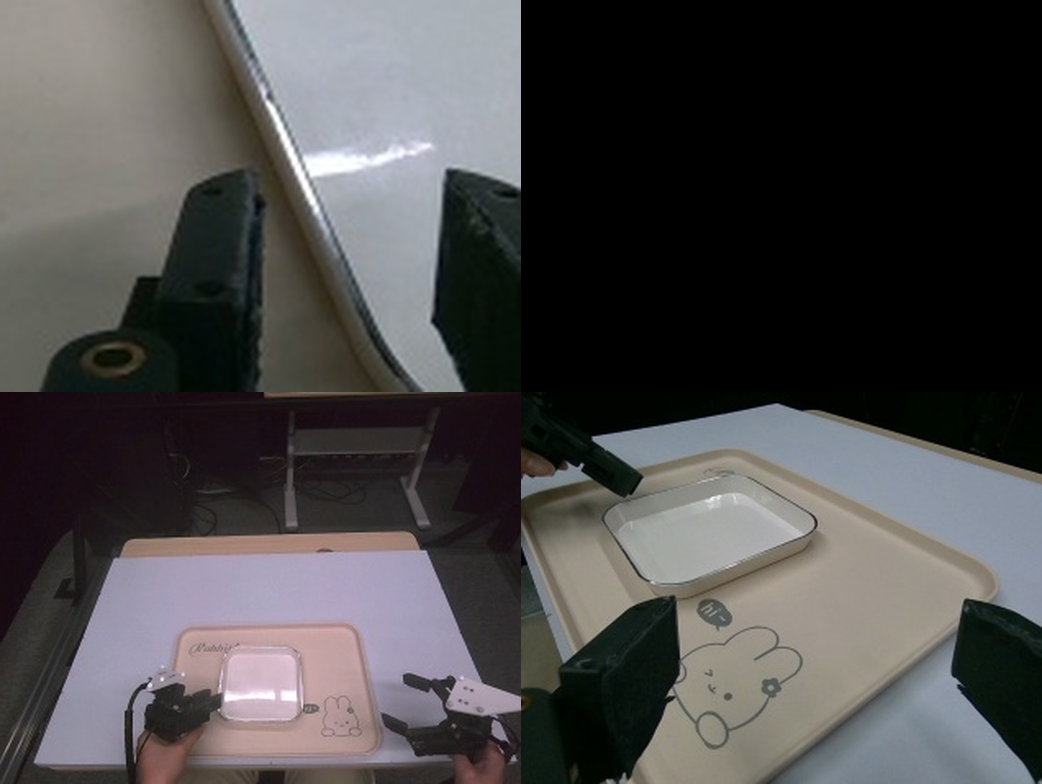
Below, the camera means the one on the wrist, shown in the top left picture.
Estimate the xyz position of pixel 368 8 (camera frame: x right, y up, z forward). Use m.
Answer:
(0.025, 0.044, 0.181)

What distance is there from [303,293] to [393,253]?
0.071ft

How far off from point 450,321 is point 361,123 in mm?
75

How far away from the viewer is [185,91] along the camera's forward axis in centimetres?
15.5

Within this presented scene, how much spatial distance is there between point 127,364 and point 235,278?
0.01 metres

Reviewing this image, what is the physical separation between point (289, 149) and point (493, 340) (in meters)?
0.06

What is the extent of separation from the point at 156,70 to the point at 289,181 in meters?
0.04

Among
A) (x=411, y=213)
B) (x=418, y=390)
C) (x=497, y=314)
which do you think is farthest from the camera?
(x=411, y=213)

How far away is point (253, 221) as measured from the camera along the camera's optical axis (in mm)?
91

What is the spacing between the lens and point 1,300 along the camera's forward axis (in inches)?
4.93

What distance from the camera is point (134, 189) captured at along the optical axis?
14.1 centimetres

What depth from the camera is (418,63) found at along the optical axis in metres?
0.18

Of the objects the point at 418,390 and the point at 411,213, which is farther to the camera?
the point at 411,213

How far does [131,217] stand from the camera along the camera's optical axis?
5.46 inches

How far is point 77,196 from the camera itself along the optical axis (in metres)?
0.14

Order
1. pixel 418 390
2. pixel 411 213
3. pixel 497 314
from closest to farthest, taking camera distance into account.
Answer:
pixel 497 314
pixel 418 390
pixel 411 213

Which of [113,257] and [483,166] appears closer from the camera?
[113,257]

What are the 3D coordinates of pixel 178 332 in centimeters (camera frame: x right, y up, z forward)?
(-0.8, -1.3, 7.4)

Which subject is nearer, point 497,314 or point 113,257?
point 497,314

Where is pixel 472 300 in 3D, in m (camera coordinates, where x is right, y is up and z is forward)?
(0.025, -0.012, 0.090)

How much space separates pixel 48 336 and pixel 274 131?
5.1cm

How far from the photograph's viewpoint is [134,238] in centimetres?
13.7

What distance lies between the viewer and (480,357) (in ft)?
0.28
